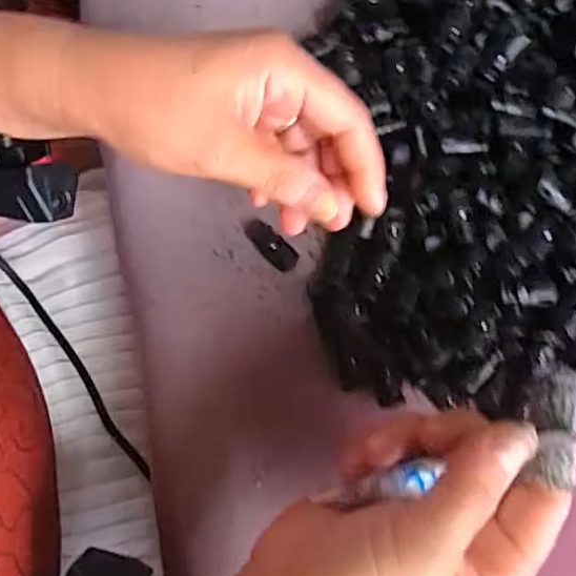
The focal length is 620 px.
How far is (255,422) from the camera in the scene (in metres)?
0.318

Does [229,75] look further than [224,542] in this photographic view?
No

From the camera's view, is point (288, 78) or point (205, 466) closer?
point (288, 78)

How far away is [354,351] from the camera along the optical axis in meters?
0.323

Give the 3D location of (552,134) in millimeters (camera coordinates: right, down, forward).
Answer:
(139, -82, 324)

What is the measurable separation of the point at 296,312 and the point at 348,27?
0.179m

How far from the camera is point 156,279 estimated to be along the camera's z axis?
33.3cm

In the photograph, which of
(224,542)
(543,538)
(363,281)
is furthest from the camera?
(363,281)

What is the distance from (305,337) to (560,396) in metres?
0.128

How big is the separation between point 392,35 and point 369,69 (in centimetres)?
2.9

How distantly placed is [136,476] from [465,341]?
204 mm

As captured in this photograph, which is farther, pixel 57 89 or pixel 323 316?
pixel 323 316

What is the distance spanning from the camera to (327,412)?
318mm

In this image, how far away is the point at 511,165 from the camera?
32.3 centimetres

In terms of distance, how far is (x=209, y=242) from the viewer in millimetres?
342

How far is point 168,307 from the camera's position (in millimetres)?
331

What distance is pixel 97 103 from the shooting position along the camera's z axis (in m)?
0.240

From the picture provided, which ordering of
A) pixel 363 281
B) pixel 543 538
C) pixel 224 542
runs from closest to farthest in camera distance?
pixel 543 538 < pixel 224 542 < pixel 363 281

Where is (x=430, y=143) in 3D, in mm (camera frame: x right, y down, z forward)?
(77, -79, 333)

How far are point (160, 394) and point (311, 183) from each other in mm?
139

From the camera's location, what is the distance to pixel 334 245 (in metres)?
0.336

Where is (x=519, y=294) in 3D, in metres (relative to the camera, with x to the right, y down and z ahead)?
(0.113, 0.002, 0.306)

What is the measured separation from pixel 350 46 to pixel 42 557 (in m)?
0.316
